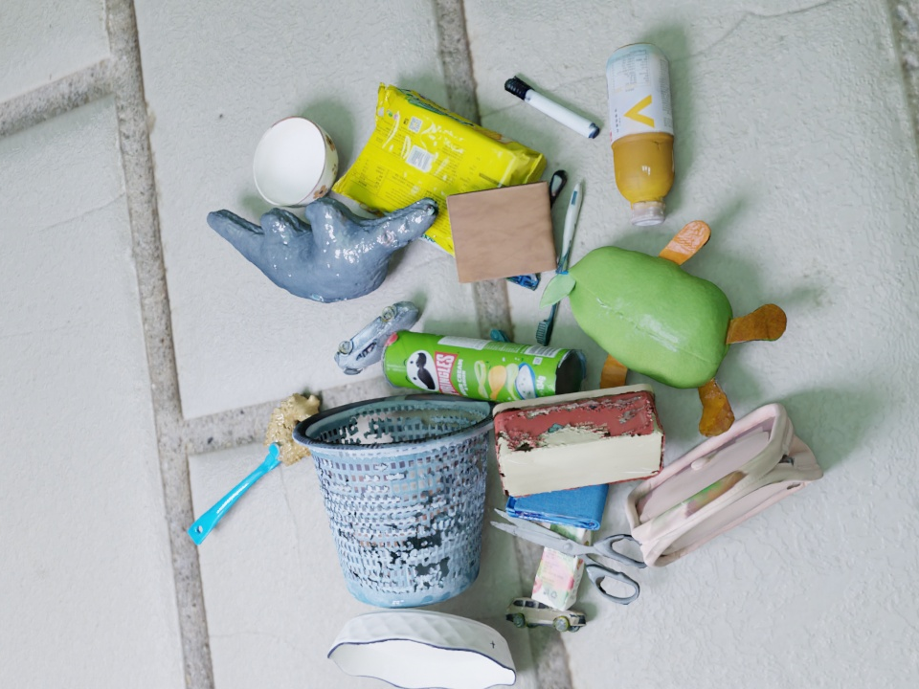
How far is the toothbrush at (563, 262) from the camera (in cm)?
100.6
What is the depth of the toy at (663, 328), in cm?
92.6
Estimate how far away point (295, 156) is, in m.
1.07
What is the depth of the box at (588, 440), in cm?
89.1
